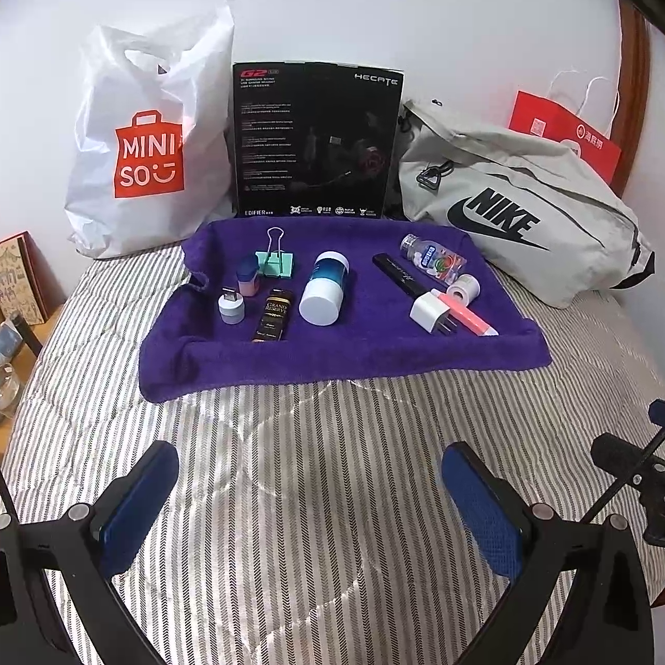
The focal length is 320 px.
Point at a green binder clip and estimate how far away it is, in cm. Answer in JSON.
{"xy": [273, 263], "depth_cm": 33.2}
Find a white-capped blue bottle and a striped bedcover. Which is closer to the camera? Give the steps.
White-capped blue bottle: pixel (322, 298), depth: about 26.9 cm
Striped bedcover: pixel (308, 536), depth: about 18.0 cm
Depths: 18.0 < 26.9
Closer: striped bedcover
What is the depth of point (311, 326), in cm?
29.2
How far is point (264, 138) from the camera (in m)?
0.333
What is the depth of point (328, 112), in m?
0.311
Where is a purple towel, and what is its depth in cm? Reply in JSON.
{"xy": [190, 351], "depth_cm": 22.9}
